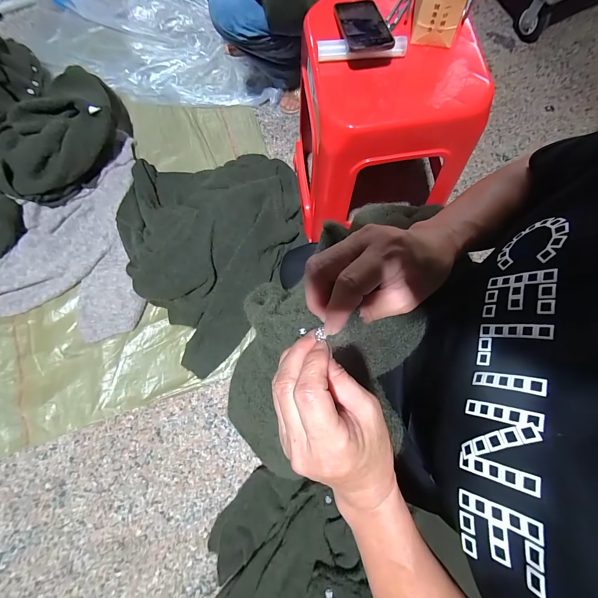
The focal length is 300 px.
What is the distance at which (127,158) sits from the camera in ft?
3.42

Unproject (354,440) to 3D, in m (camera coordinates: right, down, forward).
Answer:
(0.033, 0.081, 0.174)

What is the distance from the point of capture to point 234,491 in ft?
2.84

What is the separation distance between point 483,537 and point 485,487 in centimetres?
2.7

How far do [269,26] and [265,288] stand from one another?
2.359 feet

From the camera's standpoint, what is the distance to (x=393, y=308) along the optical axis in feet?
0.67

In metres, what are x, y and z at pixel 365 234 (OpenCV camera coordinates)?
(0.045, -0.043, 0.192)

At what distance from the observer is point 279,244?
86.2 cm

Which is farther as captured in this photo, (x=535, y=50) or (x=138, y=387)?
(x=535, y=50)

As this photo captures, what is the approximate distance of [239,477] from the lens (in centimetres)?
87.3

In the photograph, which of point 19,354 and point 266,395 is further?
point 19,354

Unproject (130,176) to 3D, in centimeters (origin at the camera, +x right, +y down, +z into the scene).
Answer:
(-55.5, -41.1, 100.2)

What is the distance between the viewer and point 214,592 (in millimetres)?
822

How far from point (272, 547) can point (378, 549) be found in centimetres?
70.9

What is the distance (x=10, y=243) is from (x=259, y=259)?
823mm

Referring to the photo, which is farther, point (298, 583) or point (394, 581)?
point (298, 583)

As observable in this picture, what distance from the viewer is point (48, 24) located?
46.89 inches

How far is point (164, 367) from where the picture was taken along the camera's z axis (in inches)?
37.00

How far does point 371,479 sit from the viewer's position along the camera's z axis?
0.626 feet

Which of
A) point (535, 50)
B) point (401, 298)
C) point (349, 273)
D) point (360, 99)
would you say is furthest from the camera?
point (535, 50)

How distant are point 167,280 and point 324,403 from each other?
774 millimetres

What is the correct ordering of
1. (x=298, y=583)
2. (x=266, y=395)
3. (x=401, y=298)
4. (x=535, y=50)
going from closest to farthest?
(x=401, y=298), (x=266, y=395), (x=298, y=583), (x=535, y=50)

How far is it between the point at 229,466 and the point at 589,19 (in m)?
2.08
